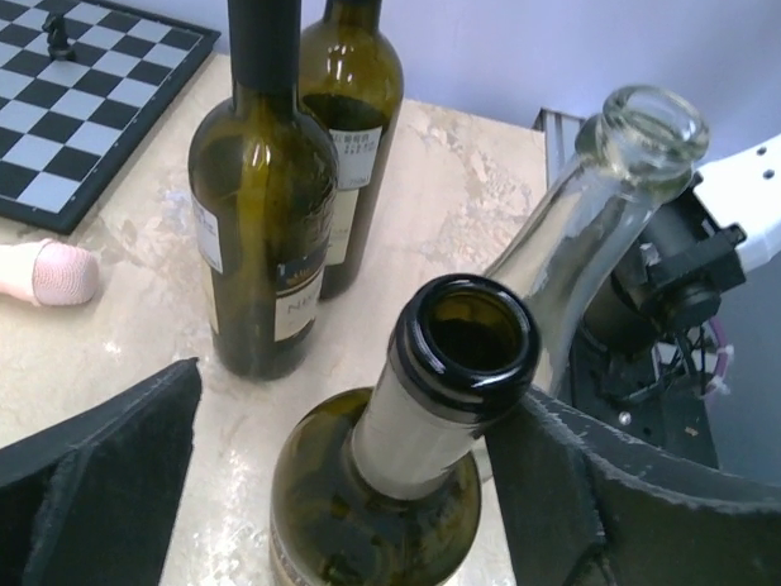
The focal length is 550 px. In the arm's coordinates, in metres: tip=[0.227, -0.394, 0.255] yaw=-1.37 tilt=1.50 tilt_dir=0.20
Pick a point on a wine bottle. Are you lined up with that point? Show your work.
Wine bottle: pixel (349, 63)
Going straight down, the gripper lands at: (329, 429)
Error right in the image: about 0.001 m
Error up in the image: about 0.198 m
Image right, in the arm's axes = (cos(yaw), sin(yaw)) = (cos(-1.37), sin(-1.37)) = (0.199, -0.980)
Image up, in the arm's axes = (-sin(yaw), cos(yaw)) = (0.980, 0.199)
Move = error right * image right + error up * image up = 0.001 * (0.199, -0.980) + 0.198 * (0.980, 0.199) = (0.194, 0.038) m
New position = tip + move = (0.227, -0.394) + (0.194, 0.038) = (0.421, -0.356) m
Distance to move = sqrt(0.194^2 + 0.038^2) = 0.198 m
Lined up (within 0.02 m)? 0.198 >= 0.02, so no
